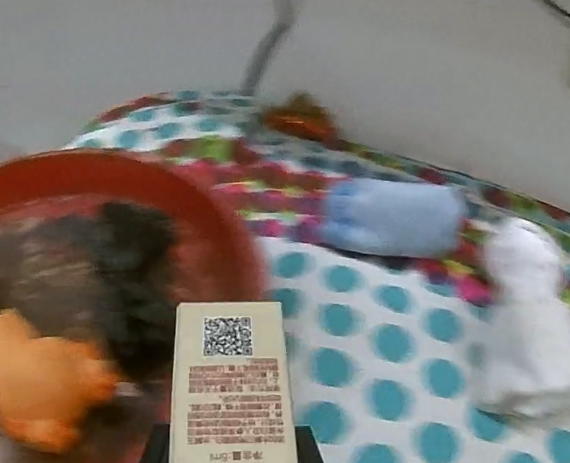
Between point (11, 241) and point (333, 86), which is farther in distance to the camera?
point (333, 86)

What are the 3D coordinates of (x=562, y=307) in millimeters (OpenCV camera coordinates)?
(148, 32, 210)

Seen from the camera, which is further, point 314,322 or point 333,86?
point 333,86

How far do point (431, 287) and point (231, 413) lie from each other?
0.215m

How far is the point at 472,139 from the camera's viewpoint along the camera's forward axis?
387 mm

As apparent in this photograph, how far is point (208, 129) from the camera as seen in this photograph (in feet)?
1.307

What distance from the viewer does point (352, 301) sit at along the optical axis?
0.273 metres

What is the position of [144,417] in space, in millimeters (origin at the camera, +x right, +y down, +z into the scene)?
(-67, 89, 202)

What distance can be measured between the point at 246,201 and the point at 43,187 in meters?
0.170

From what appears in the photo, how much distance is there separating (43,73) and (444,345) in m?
0.621

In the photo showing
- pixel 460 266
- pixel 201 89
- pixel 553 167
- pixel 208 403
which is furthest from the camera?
pixel 201 89

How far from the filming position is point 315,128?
0.429m

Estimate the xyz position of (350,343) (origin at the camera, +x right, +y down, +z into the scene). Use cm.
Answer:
(3.7, 6.0, 24.7)

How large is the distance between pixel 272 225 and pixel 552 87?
0.857 feet

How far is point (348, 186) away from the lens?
0.327 m

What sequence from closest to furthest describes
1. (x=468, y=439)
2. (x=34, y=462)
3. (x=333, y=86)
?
(x=34, y=462), (x=468, y=439), (x=333, y=86)

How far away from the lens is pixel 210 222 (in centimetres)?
29.1

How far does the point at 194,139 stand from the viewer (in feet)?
1.270

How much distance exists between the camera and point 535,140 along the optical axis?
35.8cm

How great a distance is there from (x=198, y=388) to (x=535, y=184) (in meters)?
0.380

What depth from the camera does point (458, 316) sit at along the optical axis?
26.7 cm

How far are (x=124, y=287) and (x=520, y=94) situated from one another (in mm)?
340

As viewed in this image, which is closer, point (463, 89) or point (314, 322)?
point (314, 322)
